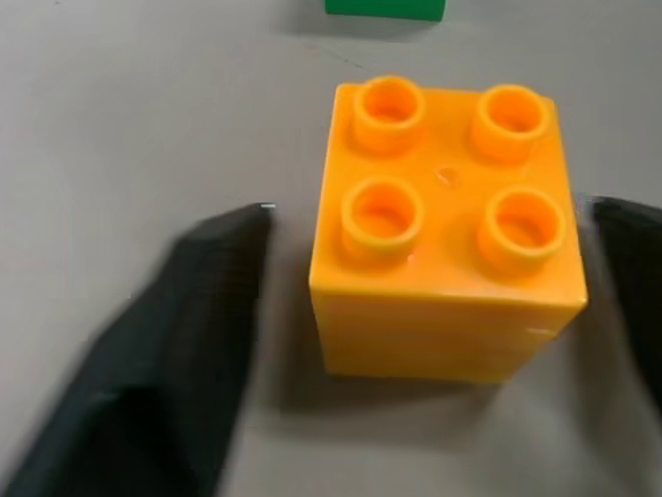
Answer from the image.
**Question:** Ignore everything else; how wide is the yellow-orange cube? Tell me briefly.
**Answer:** About 35 mm.

